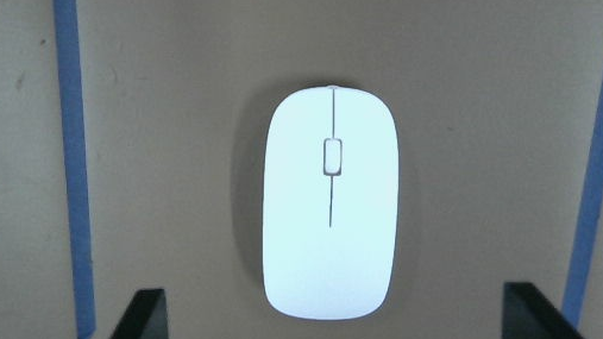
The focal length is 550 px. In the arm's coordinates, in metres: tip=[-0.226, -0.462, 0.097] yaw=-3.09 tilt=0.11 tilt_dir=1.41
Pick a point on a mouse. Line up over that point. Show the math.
Mouse: at (331, 157)
Spot straight below the gripper: (323, 201)
Gap right in the picture: about 0.004 m
Gap up in the picture: about 0.019 m
Picture right, in the arm's axes = (cos(yaw), sin(yaw)) = (cos(-3.09), sin(-3.09)) = (-0.999, -0.052)
Picture up, in the arm's axes = (-sin(yaw), cos(yaw)) = (0.052, -0.999)
Move = gap right * picture right + gap up * picture up = 0.004 * (-0.999, -0.052) + 0.019 * (0.052, -0.999) = (-0.003, -0.019) m
New position = tip + move = (-0.226, -0.462) + (-0.003, -0.019) = (-0.229, -0.481) m
Distance to move = sqrt((-0.003)^2 + (-0.019)^2) = 0.019 m
Already lined up (within 0.02 m)? 0.019 < 0.02, so yes
